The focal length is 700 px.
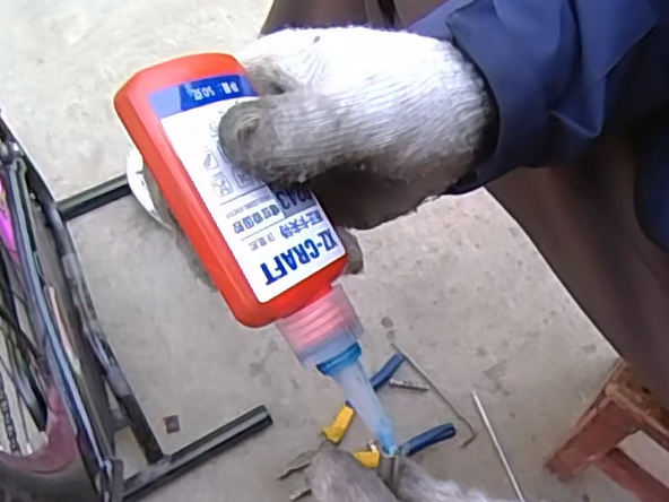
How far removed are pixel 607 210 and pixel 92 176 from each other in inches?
27.08

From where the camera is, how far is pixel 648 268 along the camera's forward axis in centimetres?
43.8

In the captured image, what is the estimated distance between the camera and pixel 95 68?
3.299 ft

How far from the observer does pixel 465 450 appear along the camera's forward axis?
770mm

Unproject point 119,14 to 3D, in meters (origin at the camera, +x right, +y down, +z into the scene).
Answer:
(-0.315, -0.346, 1.026)

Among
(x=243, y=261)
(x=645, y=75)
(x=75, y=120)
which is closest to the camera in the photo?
(x=243, y=261)

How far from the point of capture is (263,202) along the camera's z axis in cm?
23.5

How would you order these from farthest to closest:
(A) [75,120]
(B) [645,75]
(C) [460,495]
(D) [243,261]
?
(A) [75,120]
(B) [645,75]
(C) [460,495]
(D) [243,261]

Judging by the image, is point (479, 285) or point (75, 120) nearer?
point (479, 285)

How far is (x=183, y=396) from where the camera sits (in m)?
0.805

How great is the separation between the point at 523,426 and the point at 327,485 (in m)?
0.585

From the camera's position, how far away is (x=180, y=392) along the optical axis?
2.650 ft

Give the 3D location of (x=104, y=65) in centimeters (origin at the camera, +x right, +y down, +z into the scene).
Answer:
(-33.0, -26.7, 100.6)

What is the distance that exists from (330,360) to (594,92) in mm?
180

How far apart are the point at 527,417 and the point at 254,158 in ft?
2.144

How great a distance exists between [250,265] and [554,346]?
0.680 metres

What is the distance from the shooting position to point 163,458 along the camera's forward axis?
75.1 cm

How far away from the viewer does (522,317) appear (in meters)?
0.855

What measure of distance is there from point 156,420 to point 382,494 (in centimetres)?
59.3

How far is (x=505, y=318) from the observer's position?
85.4cm

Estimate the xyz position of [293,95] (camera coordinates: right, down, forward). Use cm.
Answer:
(-1.4, -5.3, 23.9)

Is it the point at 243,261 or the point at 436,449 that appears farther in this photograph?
the point at 436,449

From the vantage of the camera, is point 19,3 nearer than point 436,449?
No
